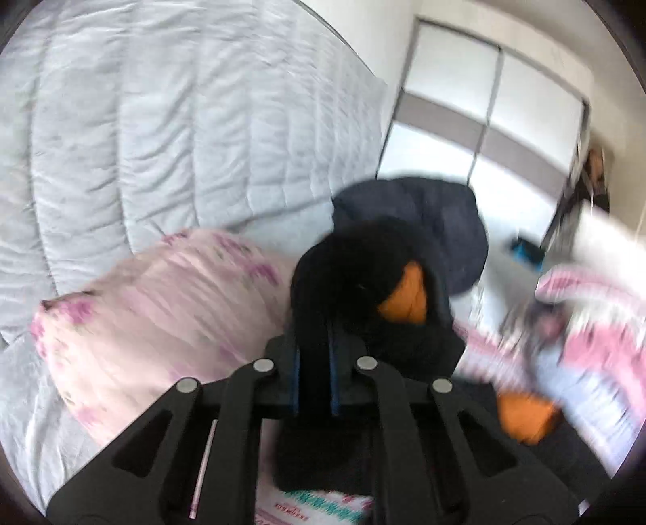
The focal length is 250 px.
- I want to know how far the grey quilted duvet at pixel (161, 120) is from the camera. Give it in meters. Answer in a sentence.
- Along the camera's viewing axis, the grey quilted duvet at pixel (161, 120) is 0.293 meters out.
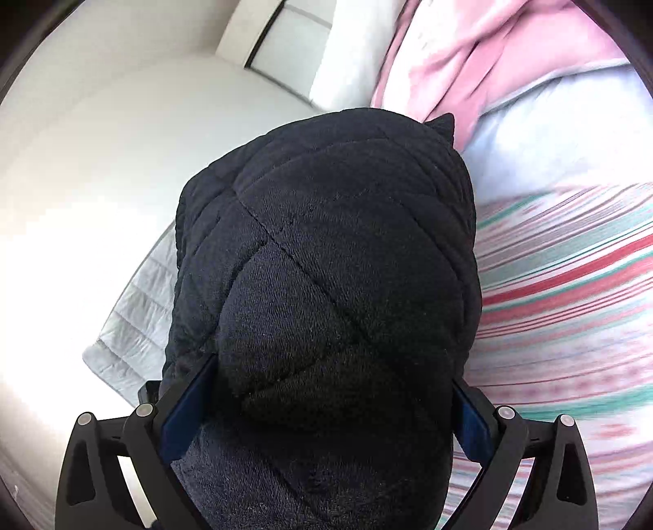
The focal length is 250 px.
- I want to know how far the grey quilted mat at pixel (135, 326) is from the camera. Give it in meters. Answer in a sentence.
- Along the camera's viewing axis, the grey quilted mat at pixel (135, 326) is 0.832 meters out.
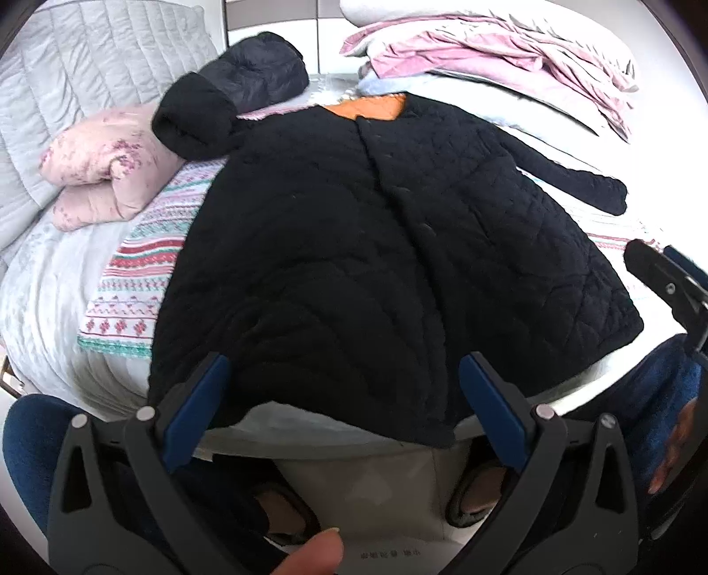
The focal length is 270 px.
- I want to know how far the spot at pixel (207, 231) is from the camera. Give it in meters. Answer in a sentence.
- Along the camera's viewing axis, the spot at pixel (207, 231) is 0.243 meters out.
